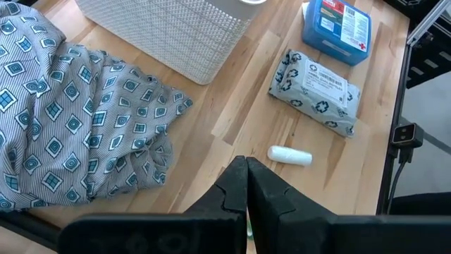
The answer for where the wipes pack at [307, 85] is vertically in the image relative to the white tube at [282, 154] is up.
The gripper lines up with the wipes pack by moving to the right.
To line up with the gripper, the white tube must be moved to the left in this image.
